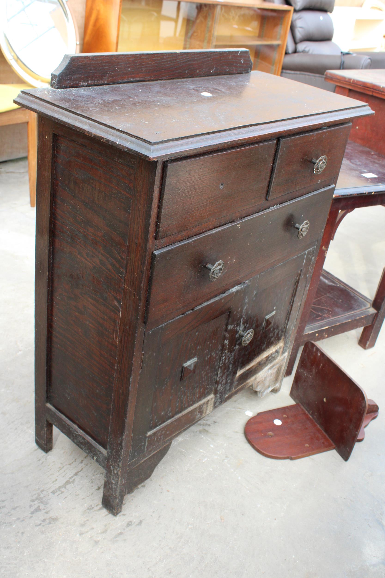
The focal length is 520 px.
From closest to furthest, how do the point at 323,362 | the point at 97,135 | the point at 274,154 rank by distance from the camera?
the point at 97,135, the point at 274,154, the point at 323,362

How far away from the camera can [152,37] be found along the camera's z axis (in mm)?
3416

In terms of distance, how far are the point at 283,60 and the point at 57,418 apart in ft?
14.3

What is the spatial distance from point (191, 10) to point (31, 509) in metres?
3.30

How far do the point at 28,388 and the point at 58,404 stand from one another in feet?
1.21

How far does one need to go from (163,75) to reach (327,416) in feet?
4.01

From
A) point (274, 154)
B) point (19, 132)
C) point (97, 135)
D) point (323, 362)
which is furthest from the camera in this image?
point (19, 132)

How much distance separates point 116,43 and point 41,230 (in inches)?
84.4

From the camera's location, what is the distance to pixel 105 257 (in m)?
1.15

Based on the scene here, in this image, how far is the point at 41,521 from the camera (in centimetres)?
138

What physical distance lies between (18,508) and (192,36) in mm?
3331

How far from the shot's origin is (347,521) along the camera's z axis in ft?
5.06

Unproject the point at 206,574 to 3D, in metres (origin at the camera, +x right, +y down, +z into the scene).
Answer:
(0.04, 0.72, 1.33)

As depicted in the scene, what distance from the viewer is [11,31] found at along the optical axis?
8.93 feet

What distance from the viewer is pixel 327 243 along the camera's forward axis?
1806mm

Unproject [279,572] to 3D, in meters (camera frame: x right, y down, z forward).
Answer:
(0.23, 0.74, 1.36)

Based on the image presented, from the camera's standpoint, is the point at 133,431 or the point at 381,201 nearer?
the point at 133,431

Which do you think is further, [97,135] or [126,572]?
[126,572]

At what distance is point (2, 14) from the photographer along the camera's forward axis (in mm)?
2654

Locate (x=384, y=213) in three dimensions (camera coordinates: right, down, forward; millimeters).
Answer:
(1372, -543, 3758)

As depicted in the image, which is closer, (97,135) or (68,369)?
(97,135)

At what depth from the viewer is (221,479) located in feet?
5.23

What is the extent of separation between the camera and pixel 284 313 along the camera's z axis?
1751mm
